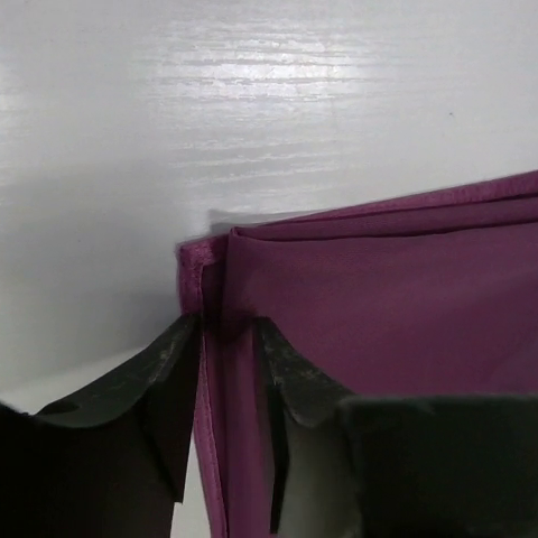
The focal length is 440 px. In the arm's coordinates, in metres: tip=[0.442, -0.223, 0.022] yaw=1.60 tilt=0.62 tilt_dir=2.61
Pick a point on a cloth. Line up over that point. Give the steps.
Cloth: pixel (454, 290)
Going straight down, the gripper lands at: (223, 321)
Error right in the image: about 0.102 m
Error up in the image: about -0.004 m
Image right, in the arm's axes = (cos(yaw), sin(yaw)) = (cos(1.60), sin(1.60)) = (-0.029, 1.000)
Image up, in the arm's axes = (-sin(yaw), cos(yaw)) = (-1.000, -0.029)
Move = error right * image right + error up * image up = 0.102 * (-0.029, 1.000) + (-0.004) * (-1.000, -0.029) = (0.001, 0.102) m
New position = tip + move = (0.442, -0.223) + (0.001, 0.102) = (0.443, -0.121) m
Length of the move = sqrt(0.001^2 + 0.102^2) = 0.102 m
Lined up to begin with (within 0.02 m)? 0.102 >= 0.02, so no
